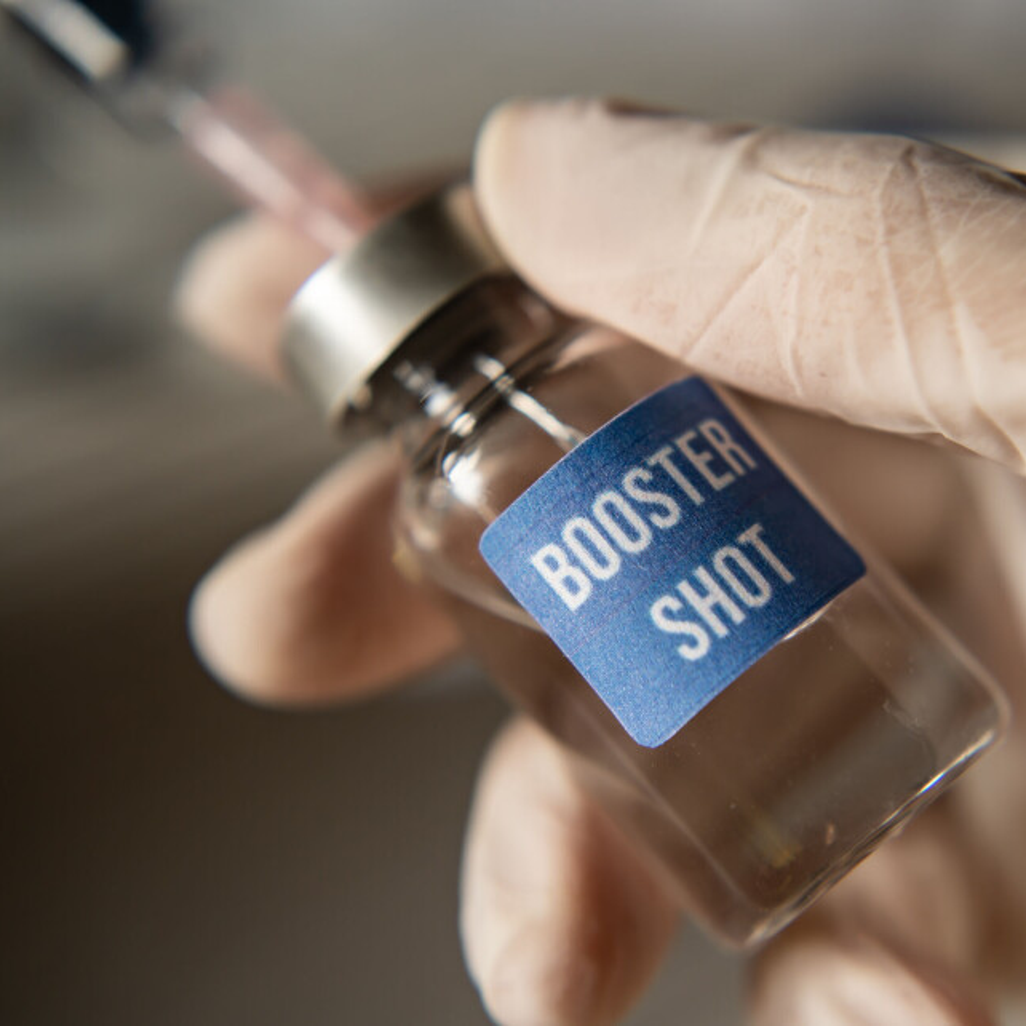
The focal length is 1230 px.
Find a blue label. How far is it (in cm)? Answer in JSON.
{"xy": [668, 556], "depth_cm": 7.9}
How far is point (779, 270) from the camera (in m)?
0.087
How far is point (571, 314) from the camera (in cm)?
9.7
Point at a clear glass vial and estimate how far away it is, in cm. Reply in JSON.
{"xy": [489, 448], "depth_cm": 8.5}
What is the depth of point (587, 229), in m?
0.093
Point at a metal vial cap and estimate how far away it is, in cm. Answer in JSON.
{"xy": [384, 298], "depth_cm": 8.5}
